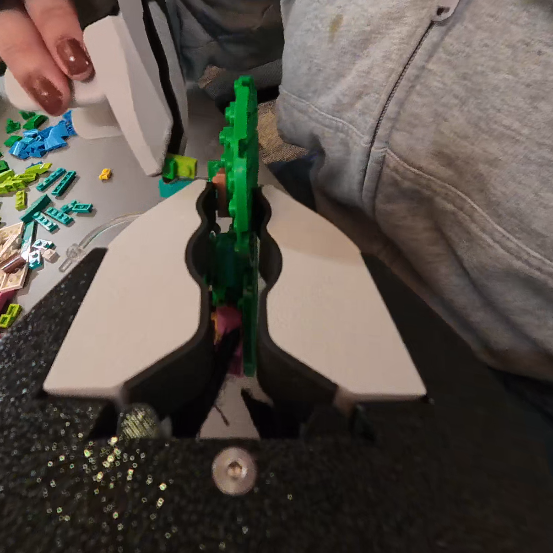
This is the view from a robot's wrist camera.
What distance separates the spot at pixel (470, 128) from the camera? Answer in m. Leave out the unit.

0.162

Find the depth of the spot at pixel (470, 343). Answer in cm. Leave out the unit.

28.0

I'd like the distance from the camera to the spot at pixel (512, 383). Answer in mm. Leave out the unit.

308

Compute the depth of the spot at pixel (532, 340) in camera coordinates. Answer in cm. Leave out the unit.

23.3

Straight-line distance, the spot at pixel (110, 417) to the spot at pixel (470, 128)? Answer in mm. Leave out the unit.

172

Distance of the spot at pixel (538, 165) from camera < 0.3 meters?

Yep

